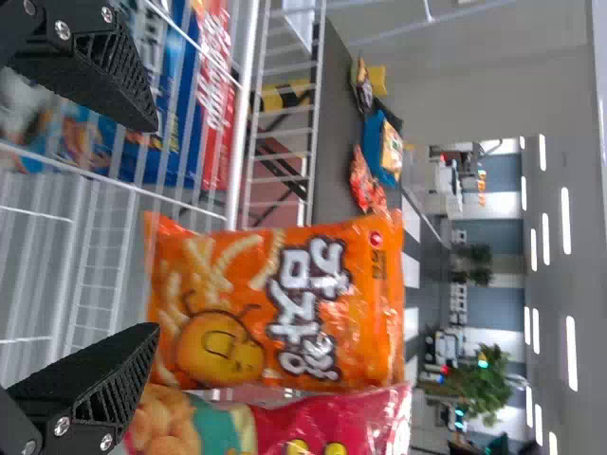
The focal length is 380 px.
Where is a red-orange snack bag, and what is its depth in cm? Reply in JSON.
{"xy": [294, 307], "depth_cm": 29.2}
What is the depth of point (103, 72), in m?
0.123
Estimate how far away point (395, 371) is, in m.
0.305
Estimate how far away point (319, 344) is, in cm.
29.2
